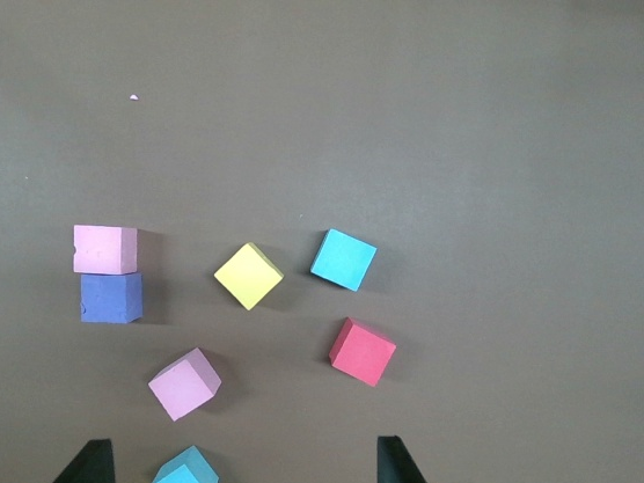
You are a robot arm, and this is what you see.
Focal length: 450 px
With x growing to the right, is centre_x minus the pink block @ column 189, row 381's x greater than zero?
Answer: yes
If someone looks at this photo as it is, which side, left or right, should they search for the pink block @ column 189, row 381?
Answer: left
